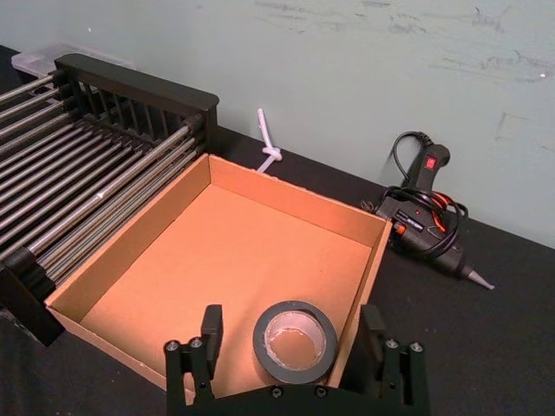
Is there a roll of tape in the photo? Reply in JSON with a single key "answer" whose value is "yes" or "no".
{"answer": "yes"}
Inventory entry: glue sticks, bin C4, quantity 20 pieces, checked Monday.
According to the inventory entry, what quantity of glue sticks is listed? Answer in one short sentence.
The entry lists 20 pieces.
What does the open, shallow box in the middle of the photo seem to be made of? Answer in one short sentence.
It seems to be made of cardboard.
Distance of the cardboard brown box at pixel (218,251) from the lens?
12.6 in
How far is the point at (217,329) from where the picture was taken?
6.4 in
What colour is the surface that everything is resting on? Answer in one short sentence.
The surface is black.
